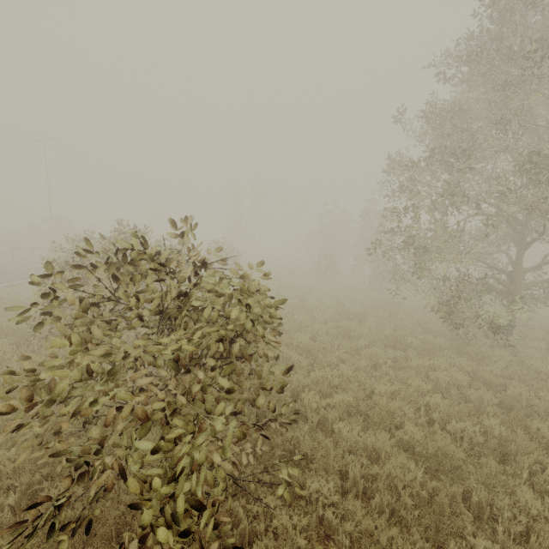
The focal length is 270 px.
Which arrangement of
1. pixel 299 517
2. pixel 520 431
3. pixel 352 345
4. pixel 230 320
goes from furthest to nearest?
pixel 352 345, pixel 520 431, pixel 299 517, pixel 230 320

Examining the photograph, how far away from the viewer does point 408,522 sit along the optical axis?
3.81m

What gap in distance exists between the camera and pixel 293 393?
21.4 feet

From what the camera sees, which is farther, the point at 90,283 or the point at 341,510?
the point at 90,283

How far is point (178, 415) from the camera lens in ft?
9.48

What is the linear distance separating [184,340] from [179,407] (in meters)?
0.82

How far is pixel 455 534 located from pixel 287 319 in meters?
8.29

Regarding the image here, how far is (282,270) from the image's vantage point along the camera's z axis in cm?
2255

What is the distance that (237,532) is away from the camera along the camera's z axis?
355cm

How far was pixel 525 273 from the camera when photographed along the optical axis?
9.89m

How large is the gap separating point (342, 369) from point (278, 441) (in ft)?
10.8

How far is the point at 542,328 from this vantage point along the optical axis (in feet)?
37.2

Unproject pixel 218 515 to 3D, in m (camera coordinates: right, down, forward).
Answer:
(-0.55, 2.34, 2.67)

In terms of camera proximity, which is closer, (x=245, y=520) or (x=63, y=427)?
(x=245, y=520)

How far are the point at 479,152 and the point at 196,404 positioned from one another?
1207 centimetres

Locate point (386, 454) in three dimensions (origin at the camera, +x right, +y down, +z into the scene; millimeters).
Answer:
(1837, 2949, 4504)

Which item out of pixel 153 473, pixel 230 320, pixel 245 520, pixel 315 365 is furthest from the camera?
pixel 315 365

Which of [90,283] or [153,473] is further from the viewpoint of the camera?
[90,283]

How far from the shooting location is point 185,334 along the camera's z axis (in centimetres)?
274

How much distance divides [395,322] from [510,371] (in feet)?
13.6

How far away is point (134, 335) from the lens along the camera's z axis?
866 cm
